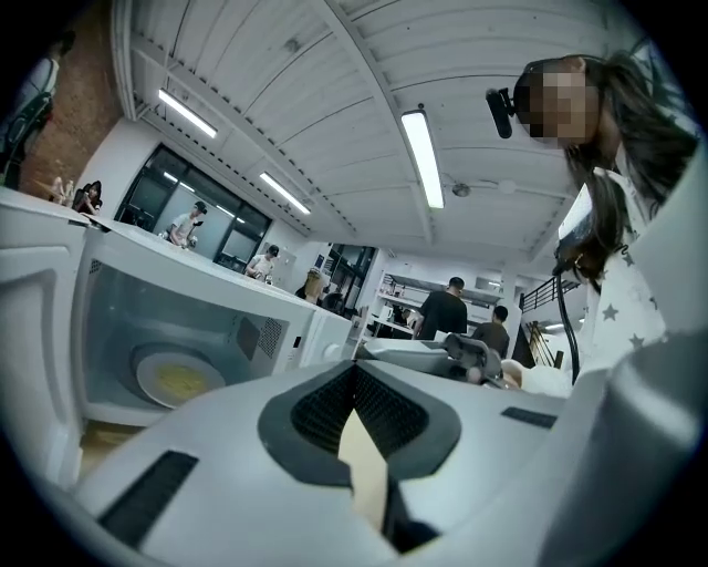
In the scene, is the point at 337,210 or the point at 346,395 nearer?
the point at 346,395

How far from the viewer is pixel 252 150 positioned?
2.326 metres

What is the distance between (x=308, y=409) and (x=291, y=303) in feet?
0.727

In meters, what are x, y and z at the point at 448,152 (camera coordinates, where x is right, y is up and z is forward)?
(1.100, 1.534, 1.509)

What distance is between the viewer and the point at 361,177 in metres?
2.496

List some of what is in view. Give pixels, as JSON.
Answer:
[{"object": "plate", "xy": [176, 380]}]

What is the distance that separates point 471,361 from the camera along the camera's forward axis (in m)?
0.139

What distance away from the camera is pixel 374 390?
8.3cm

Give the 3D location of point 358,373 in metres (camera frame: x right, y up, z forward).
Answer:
(0.003, -0.057, 0.097)

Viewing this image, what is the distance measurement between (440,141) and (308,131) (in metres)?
1.758

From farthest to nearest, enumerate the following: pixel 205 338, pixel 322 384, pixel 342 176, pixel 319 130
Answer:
pixel 342 176
pixel 319 130
pixel 205 338
pixel 322 384

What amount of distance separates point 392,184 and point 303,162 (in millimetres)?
1591

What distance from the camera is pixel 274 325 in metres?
0.295

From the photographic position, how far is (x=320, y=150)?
6.999ft

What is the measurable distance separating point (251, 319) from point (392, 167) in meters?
2.574

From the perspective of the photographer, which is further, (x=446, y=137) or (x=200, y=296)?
(x=446, y=137)

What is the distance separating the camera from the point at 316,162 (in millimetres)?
2412

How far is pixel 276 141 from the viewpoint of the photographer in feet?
6.863
